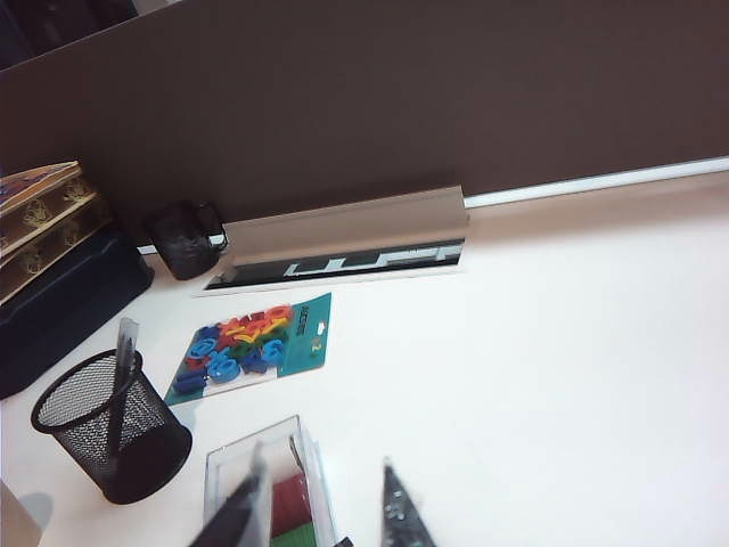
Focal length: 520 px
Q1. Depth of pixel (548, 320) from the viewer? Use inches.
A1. 18.2

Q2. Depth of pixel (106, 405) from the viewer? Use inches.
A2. 15.4

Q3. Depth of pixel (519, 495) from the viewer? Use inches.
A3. 13.1

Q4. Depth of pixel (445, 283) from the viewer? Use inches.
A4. 22.1

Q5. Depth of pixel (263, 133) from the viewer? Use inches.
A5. 27.6

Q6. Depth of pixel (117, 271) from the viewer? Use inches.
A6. 29.7

